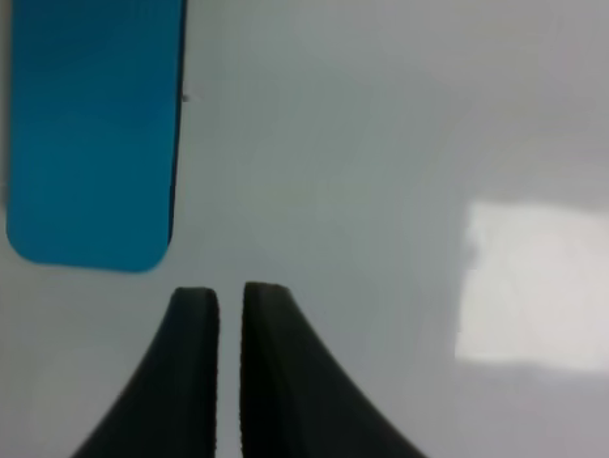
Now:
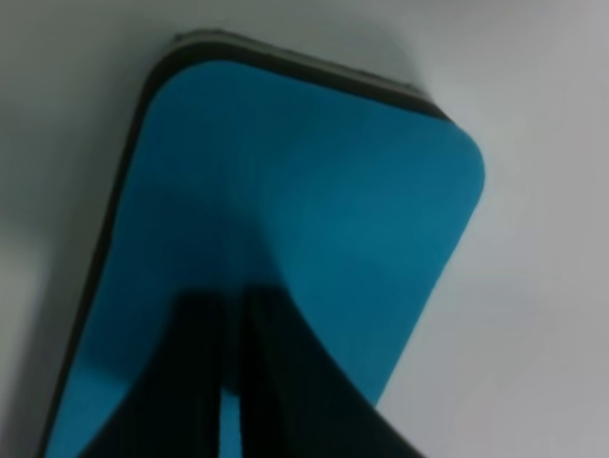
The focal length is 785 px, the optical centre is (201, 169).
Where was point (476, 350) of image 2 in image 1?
[213, 61]
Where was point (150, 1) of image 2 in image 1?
out of view
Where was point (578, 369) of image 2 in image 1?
[275, 60]
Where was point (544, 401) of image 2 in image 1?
[264, 84]
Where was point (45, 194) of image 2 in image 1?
out of view
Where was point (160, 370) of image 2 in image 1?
on the gripper
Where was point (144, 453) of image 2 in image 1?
on the gripper
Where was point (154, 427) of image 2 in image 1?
on the gripper
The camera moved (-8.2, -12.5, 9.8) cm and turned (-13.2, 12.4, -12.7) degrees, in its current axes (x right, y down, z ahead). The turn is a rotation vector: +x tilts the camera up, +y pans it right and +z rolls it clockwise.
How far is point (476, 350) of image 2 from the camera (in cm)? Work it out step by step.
Same point in image 1: (213, 61)
Lens distortion: small
With the camera's turn undone = (213, 61) rotated by (13.2, -12.4, 12.7) degrees = (84, -150)
Shift in y = -150 − 350 = -500 px
Pixels from centre = -150 − 169 = -319 px
Depth = (focal length × move down − pixels from centre × move ahead) ÷ shift = (785 × (-12.5) − (-319) × 9.8) ÷ (-500) = (-9812.5 − (-3126.2)) ÷ (-500) = -6686.3 ÷ (-500) = 13.4 cm
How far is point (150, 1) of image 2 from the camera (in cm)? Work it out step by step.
Same point in image 1: out of view, so can't triangulate
Depth ≈ 10.5 cm
